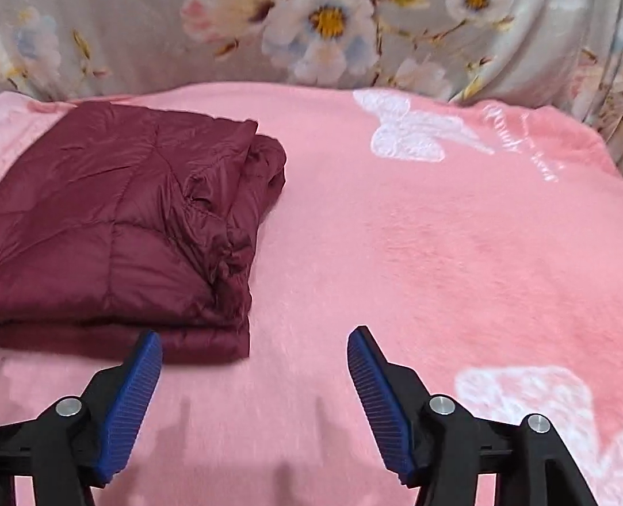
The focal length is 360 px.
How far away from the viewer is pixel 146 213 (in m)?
0.196

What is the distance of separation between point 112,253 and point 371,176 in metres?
0.311

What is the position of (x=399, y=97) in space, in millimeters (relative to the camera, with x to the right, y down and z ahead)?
(183, -303, 646)

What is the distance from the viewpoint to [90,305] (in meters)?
0.168

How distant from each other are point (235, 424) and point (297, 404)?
0.036 meters

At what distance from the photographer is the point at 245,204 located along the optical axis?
0.784 ft

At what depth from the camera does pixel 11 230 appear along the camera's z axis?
180 mm

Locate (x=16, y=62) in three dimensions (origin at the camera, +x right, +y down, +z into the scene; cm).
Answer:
(-61.3, -42.0, 48.5)

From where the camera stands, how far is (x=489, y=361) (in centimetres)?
21.2

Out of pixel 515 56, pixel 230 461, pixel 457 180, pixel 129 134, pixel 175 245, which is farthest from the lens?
pixel 515 56

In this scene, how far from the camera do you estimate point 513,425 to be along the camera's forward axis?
2.90 inches

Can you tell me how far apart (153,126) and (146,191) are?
12.9 cm

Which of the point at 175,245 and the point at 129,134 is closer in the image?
the point at 175,245

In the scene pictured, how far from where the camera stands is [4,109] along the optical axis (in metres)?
0.500

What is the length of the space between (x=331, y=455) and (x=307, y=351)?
0.070m

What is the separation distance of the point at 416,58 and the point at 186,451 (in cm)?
72.8

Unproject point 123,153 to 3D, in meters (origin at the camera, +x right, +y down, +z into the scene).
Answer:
(-0.140, -0.077, 0.236)

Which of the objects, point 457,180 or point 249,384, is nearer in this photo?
point 249,384

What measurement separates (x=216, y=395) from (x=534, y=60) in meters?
0.814

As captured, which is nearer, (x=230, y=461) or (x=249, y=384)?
(x=230, y=461)

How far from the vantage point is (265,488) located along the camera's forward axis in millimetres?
147

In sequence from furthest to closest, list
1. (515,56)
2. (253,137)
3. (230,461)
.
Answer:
(515,56) → (253,137) → (230,461)

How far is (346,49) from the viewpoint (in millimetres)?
600
